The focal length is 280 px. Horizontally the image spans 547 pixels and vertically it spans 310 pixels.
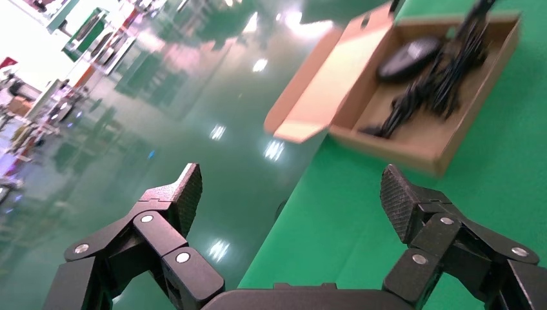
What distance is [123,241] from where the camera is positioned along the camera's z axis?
0.340 feet

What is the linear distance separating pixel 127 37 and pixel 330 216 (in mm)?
5912

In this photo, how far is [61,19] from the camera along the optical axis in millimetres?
4445

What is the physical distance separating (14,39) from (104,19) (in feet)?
4.310

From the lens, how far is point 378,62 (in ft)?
1.674

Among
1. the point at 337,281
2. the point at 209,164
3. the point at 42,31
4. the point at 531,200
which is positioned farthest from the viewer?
the point at 42,31

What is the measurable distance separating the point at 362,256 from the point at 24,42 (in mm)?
6062

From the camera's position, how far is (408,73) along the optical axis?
1.546 ft

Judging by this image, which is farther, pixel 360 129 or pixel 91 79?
pixel 91 79

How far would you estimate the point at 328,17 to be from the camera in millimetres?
1983

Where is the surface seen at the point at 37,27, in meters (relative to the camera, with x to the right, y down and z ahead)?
(-3.761, -2.082, 4.428)

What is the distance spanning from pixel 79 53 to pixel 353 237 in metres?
5.606

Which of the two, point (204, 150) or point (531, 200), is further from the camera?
point (204, 150)

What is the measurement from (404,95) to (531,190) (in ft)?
0.679

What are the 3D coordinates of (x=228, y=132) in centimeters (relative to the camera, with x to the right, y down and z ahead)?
(-33.5, -19.1, 203.7)

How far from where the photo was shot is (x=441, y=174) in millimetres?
378

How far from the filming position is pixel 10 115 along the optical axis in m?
4.285

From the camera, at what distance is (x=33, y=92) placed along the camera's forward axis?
4615 millimetres

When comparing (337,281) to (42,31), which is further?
(42,31)

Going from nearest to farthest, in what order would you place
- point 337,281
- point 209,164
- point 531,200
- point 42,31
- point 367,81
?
point 531,200, point 337,281, point 367,81, point 209,164, point 42,31

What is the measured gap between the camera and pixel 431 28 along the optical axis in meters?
0.468

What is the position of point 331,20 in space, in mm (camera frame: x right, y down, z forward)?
(395, -951, 1933)

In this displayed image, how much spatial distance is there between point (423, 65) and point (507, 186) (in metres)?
0.228
